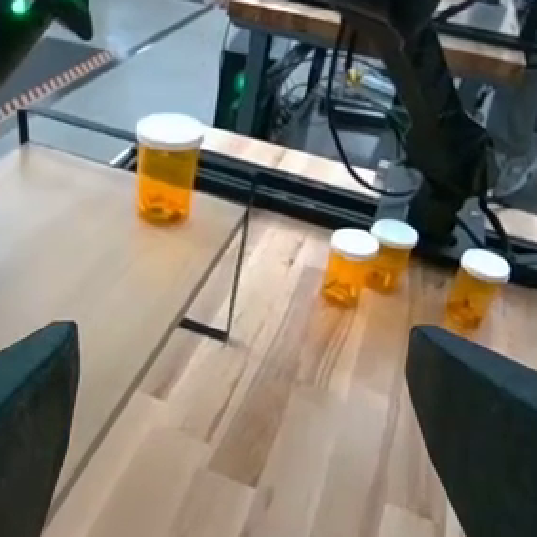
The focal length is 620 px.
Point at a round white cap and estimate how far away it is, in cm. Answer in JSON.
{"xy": [486, 267], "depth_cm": 57.5}
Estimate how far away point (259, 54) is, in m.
1.697
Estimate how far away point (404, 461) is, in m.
0.463
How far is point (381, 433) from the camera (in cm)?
48.3
